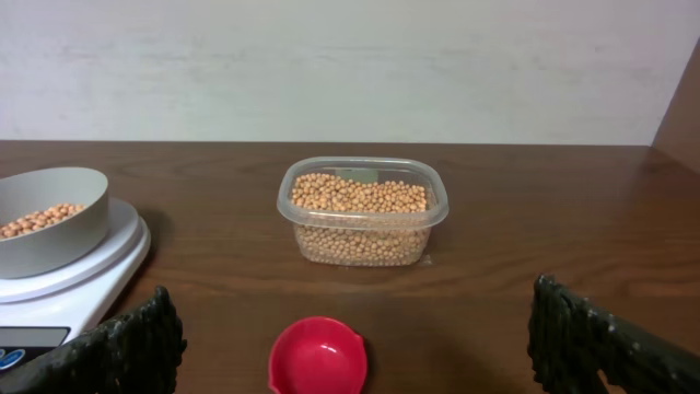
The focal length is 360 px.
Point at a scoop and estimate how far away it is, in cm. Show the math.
Position in the image: (319, 356)
Opposite edges: (270, 355), (365, 355)
Apparent size = 365 - 270 = 95 px
Physical size ~ 6.4 cm
Depth = focal length * physical size / apparent size = 360 * 6.4 / 95 = 24.3 cm
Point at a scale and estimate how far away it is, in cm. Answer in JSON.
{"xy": [55, 302], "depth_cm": 28.2}
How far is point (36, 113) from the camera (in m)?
0.590
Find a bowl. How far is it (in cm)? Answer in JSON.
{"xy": [39, 251], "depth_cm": 26.9}
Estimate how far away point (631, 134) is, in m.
0.628
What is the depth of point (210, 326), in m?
0.293
